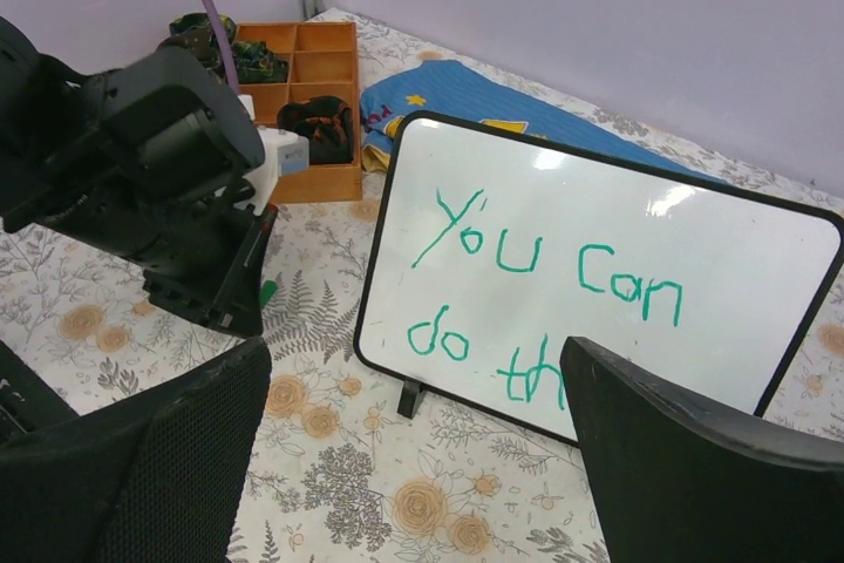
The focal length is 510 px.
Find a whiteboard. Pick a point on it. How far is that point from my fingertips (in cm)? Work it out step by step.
Where the fingertips would meet: pixel (418, 349), depth ≈ 14.9 cm
Whiteboard: pixel (549, 243), depth ≈ 35.6 cm
Forward = object depth - fingertip depth = 35.6 - 14.9 = 20.7 cm
Right of the fingertips ≈ 9.1 cm
Down from the fingertips ≈ -4.9 cm
Distance = sqrt(forward^2 + right^2 + down^2) = sqrt(20.7^2 + 9.1^2 + (-4.9)^2) = 23.1 cm
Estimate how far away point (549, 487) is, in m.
0.393
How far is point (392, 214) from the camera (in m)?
0.390
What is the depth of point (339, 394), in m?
0.436
